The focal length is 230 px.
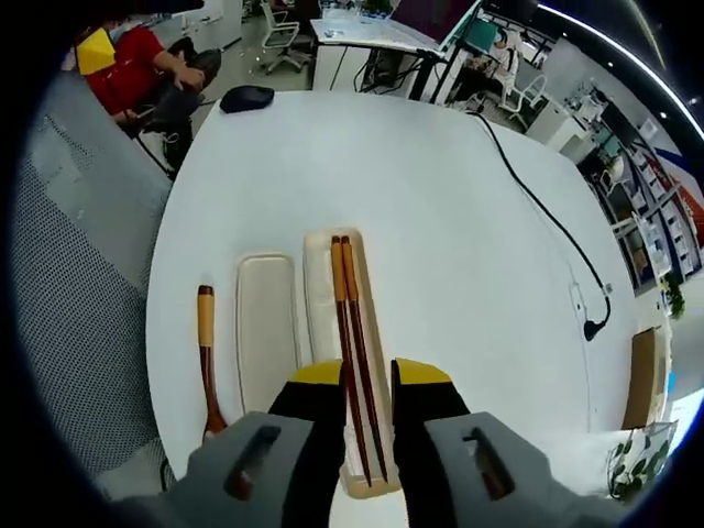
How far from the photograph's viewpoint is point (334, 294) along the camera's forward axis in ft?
0.652

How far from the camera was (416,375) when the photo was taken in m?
0.093

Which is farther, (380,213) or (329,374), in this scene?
(380,213)

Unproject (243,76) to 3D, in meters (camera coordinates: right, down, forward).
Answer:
(-1.417, -2.131, 1.827)

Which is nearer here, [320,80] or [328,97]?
[328,97]

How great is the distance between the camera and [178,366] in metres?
0.141

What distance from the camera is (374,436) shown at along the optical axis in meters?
0.150

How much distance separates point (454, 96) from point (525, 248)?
88.57 inches

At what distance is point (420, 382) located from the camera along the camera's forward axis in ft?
0.288

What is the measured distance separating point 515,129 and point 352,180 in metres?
3.582

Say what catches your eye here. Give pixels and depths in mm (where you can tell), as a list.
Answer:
- black mouse [245, 99]: 285 mm
- long beige cutlery case tray [319, 275]: 205 mm
- black cable [546, 209]
- mesh chair [76, 275]
- wooden spoon [206, 330]: 159 mm

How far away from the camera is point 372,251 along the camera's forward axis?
0.231 meters

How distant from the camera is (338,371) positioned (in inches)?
3.73

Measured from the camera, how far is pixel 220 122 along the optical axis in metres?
0.280

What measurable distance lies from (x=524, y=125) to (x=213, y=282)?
413.7cm

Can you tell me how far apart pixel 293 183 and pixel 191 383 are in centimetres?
23.5

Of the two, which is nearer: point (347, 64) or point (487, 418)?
point (487, 418)

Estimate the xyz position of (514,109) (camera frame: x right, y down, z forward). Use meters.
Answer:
(1.515, -1.500, 1.628)
